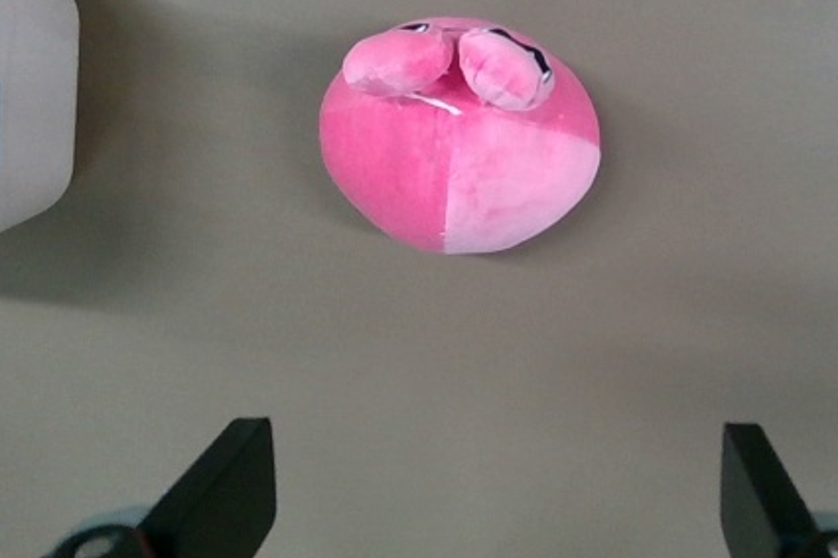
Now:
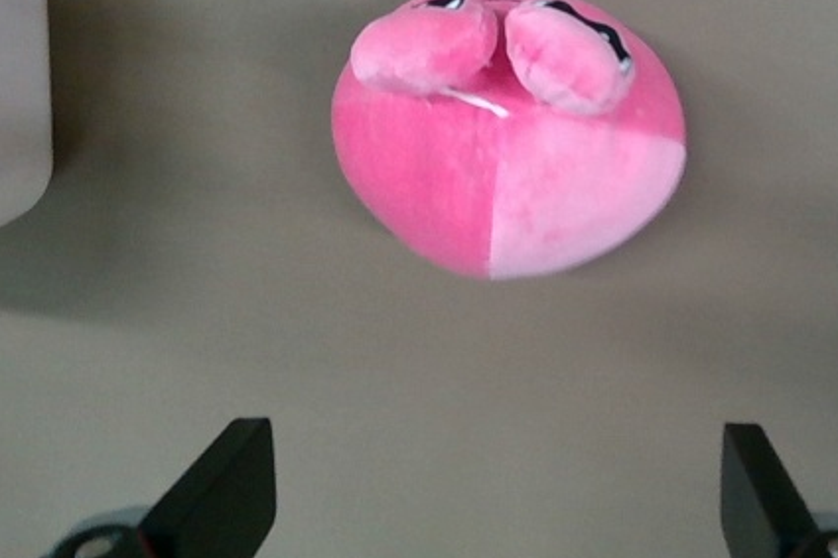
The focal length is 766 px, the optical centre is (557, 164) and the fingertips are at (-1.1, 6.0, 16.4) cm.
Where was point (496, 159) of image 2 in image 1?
[450, 147]
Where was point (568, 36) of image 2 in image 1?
[505, 52]
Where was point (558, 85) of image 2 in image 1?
[496, 87]
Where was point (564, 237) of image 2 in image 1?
[504, 214]
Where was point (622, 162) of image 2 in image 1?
[548, 154]
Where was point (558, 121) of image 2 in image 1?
[498, 119]
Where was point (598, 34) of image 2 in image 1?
[527, 52]
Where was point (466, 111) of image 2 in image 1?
[428, 111]
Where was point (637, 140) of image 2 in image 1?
[560, 138]
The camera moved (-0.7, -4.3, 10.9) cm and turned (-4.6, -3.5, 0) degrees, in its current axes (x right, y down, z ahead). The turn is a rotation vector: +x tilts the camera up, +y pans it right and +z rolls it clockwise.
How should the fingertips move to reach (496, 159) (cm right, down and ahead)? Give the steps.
In image 1: (450, 147)
Lens distortion: small
Corrected for the turn = (450, 147) rotated by (4.6, 3.5, 0) degrees = (497, 86)
Disparity in y = 86 - 159 = -73 px
Pixels from centre = 86 - 164 = -78 px
Depth = (focal length * move down - pixels from centre * move ahead) / disparity = (766 * (-4.3) - (-78) * 10.9) / (-73) = (-3293.8 - (-850.2)) / (-73) = -2443.6 / (-73) = 33.5 cm
Right of the camera = (x - centre x) * depth / focal length = (496 - 557) * 33.5 / 766 = -2.7 cm
Down from the camera = (y - centre y) * depth / focal length = (159 - 164) * 33.5 / 766 = -0.2 cm
From the fingertips = (right, down, depth) - fingertips = (-2.7, -0.2, 33.5) - (-1.1, 6.0, 16.4) = (-1.6, -6.2, 17.1) cm
If I closed now, would that point be between the fingertips? no
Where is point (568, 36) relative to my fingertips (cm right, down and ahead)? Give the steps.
In image 1: (505, 52)
Lens distortion: small
Corrected for the turn = (505, 52) rotated by (4.6, 3.5, 0) degrees = (551, -11)
Disparity in y = -11 - 36 = -47 px
Pixels from centre = -11 - 164 = -175 px
Depth = (focal length * move down - pixels from centre * move ahead) / disparity = (766 * (-4.3) - (-175) * 10.9) / (-47) = (-3293.8 - (-1907.5)) / (-47) = -1386.3 / (-47) = 29.5 cm
Right of the camera = (x - centre x) * depth / focal length = (568 - 557) * 29.5 / 766 = 0.4 cm
Down from the camera = (y - centre y) * depth / focal length = (36 - 164) * 29.5 / 766 = -4.9 cm
From the fingertips = (right, down, depth) - fingertips = (0.4, -4.9, 29.5) - (-1.1, 6.0, 16.4) = (1.5, -10.9, 13.1) cm
If I closed now, would that point be between the fingertips? no
